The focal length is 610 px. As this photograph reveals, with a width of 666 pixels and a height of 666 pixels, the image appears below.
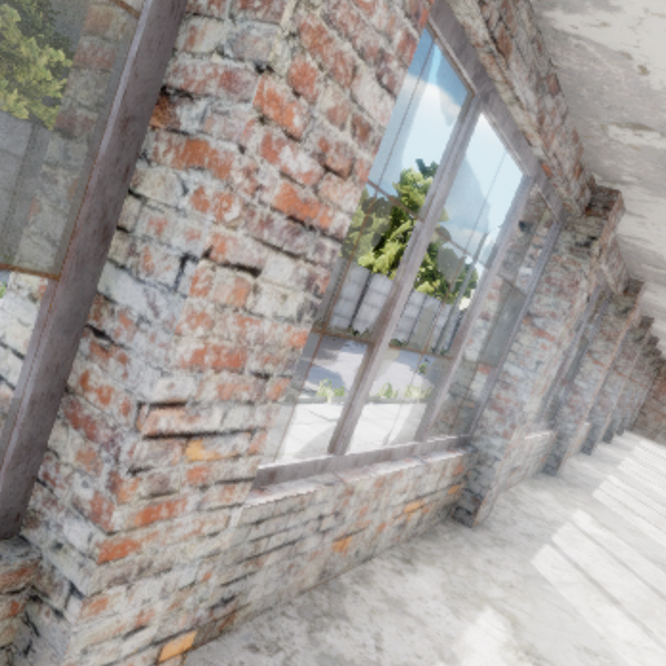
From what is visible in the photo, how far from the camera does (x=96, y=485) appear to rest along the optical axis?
158cm

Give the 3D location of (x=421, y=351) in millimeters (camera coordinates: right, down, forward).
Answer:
(6098, 1385, 42626)

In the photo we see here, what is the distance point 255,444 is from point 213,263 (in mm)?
716

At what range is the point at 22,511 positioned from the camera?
5.57ft

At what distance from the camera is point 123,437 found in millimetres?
1549

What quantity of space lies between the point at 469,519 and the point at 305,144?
4682mm

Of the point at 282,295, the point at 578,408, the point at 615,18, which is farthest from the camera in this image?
the point at 578,408

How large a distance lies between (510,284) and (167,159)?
4528 millimetres

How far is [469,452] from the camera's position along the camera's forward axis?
5288 millimetres

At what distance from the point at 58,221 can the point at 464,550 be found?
4264 millimetres

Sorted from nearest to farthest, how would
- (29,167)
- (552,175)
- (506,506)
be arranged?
1. (552,175)
2. (506,506)
3. (29,167)

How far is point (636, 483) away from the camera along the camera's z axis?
474 inches

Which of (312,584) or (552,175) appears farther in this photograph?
(552,175)

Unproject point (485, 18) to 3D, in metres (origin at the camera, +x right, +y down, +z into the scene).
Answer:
(0.63, -1.30, 2.65)

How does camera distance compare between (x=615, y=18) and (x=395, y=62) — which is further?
(x=615, y=18)

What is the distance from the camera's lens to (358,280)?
33259mm

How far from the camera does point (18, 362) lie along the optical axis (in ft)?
5.86

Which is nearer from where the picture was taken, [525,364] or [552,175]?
[552,175]

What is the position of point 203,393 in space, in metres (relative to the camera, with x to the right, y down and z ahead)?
(-0.36, 0.17, 1.67)

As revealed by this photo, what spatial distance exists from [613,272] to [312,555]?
615 centimetres

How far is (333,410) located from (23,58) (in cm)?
1556

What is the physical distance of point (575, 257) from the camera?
5377 mm

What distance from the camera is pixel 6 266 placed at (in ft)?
49.8
